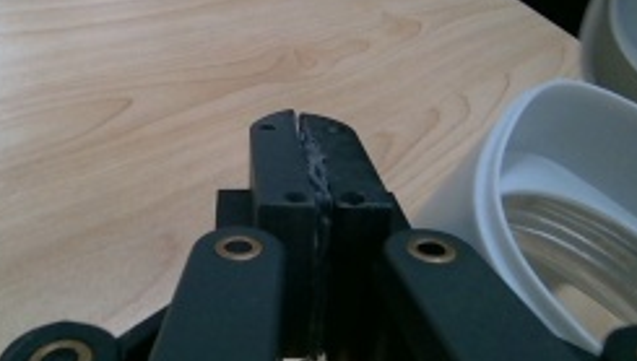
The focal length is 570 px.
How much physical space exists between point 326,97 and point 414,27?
0.432ft

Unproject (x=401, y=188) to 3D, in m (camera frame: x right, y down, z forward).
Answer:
(0.034, 0.003, 0.245)

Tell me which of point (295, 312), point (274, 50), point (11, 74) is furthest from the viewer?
point (274, 50)

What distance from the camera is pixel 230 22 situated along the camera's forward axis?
0.282 meters

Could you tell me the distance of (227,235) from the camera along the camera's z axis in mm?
77

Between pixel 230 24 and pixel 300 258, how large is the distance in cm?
22.1

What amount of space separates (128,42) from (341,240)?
0.188 meters

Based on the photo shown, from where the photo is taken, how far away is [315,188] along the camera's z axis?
0.090 meters

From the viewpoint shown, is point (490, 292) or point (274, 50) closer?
point (490, 292)

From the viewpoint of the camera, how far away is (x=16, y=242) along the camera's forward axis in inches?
5.95

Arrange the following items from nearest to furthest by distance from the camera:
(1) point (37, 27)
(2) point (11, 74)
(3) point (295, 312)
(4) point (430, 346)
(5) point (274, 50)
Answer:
(4) point (430, 346) < (3) point (295, 312) < (2) point (11, 74) < (1) point (37, 27) < (5) point (274, 50)

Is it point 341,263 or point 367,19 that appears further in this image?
point 367,19

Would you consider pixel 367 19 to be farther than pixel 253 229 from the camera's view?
Yes

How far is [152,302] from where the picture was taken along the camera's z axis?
15.8cm

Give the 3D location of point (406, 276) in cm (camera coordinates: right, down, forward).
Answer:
(1.0, 1.2, 7.2)

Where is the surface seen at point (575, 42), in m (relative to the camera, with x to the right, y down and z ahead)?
(0.205, -0.112, 0.479)

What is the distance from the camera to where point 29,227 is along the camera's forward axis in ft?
0.512

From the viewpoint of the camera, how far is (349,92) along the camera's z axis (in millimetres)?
283

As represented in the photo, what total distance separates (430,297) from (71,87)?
0.178 metres

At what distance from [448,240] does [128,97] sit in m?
0.166

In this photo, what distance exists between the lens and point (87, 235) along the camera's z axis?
0.163 meters

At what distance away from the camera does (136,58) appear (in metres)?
0.231

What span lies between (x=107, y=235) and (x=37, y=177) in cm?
3.0
